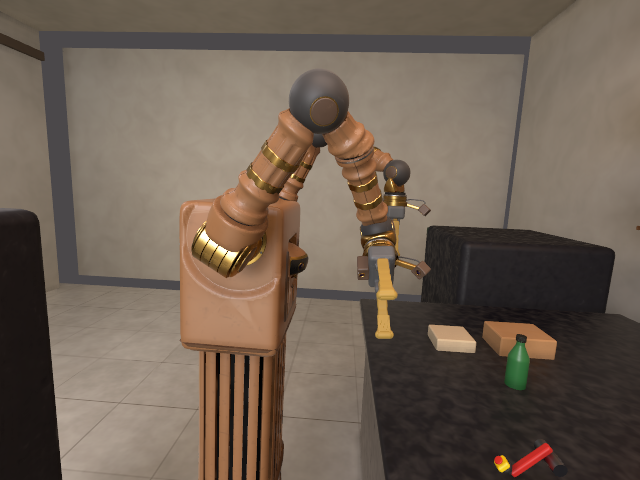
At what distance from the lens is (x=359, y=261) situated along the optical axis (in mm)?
637

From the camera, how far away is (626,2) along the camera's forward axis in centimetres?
251.7

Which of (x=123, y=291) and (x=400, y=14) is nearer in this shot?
(x=400, y=14)

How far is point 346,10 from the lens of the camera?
3423 mm

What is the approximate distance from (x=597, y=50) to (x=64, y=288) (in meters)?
6.517

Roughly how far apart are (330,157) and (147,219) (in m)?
2.922

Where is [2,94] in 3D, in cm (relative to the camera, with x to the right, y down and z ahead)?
(-356.3, -163.3, 379.4)

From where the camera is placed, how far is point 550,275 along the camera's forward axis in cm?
214.6

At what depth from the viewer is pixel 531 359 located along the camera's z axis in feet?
4.476

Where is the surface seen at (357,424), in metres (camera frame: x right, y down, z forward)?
(0.245, 1.207, 2.211)

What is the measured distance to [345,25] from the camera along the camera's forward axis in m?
3.739

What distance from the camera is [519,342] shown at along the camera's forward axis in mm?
1146

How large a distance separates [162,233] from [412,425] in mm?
5017

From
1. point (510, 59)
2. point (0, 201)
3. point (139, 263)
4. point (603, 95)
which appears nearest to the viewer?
point (603, 95)

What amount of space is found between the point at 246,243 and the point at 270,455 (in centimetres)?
64.7

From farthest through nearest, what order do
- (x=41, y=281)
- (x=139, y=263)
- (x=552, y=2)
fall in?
(x=139, y=263)
(x=552, y=2)
(x=41, y=281)

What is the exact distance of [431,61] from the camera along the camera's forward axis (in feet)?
14.866

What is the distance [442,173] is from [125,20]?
4.314 m

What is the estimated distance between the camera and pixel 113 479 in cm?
173.5

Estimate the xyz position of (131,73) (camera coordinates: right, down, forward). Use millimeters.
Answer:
(-2693, -2379, 4829)

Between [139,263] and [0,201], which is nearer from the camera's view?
[0,201]

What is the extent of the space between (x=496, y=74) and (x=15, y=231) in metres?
5.301

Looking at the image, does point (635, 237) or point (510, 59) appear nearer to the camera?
point (635, 237)
